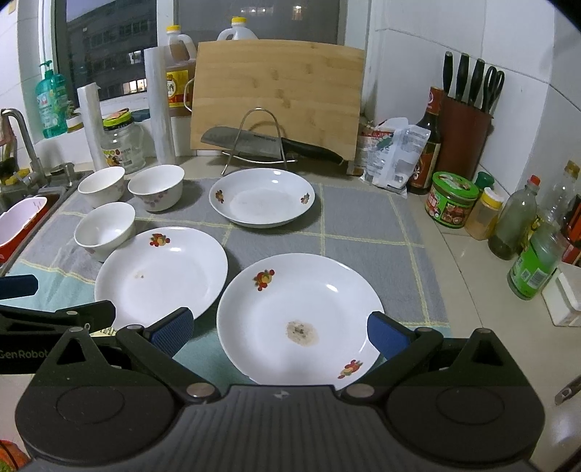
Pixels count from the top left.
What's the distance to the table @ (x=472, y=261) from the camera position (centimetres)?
Close to 39.6 cm.
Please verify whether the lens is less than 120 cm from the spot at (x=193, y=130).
yes
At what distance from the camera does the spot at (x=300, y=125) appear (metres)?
It's roughly 0.513 m from the lens.
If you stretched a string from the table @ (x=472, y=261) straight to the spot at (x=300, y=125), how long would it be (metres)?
About 0.424 m.
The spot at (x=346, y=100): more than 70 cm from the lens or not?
no
